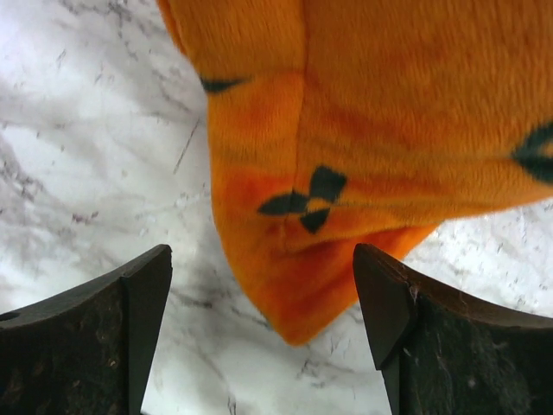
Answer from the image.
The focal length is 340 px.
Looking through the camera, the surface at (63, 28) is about seven inches away.
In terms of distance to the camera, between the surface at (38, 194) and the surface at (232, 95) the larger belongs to the surface at (38, 194).
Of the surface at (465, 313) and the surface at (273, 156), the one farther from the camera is the surface at (273, 156).
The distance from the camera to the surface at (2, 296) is seven inches.
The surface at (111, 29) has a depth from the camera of seven inches.
